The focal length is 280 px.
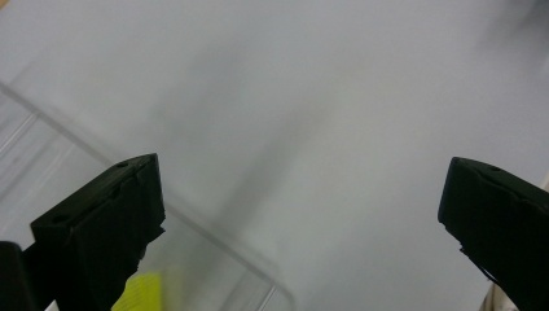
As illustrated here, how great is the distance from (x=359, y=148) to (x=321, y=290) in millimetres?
127

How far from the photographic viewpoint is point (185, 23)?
10.29 inches

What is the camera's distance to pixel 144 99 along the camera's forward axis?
0.247 meters

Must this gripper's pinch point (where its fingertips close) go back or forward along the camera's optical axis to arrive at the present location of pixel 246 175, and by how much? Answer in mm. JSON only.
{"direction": "forward", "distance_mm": 130}

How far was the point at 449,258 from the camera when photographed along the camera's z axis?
24.6 centimetres

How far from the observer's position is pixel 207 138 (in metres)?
0.246

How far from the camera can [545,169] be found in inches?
10.44

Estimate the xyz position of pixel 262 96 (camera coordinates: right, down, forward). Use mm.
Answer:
(-11, -54, 256)

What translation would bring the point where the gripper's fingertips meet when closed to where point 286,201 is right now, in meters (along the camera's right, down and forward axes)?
(0.001, 0.032, 0.129)

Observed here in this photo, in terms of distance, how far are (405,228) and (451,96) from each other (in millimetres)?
136

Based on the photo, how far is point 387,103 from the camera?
0.264 m

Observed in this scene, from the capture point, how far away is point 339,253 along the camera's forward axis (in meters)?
0.239

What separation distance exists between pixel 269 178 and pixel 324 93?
0.093 meters

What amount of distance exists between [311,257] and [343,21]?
22.4 centimetres

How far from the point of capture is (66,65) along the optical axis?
24.6 centimetres

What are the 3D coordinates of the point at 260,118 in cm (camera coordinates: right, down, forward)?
(-1.2, -3.3, 25.2)

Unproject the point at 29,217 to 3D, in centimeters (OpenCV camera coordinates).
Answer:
(-19.7, 4.9, 22.3)

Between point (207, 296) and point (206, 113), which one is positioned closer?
point (207, 296)

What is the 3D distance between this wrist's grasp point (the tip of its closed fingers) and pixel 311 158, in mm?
139

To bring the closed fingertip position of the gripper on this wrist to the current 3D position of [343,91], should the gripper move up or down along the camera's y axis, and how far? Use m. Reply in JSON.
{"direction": "up", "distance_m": 0.068}

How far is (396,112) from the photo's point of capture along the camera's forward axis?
0.865 ft

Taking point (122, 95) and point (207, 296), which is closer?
point (207, 296)

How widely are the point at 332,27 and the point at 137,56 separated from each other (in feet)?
0.603

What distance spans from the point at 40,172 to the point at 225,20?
20.7cm
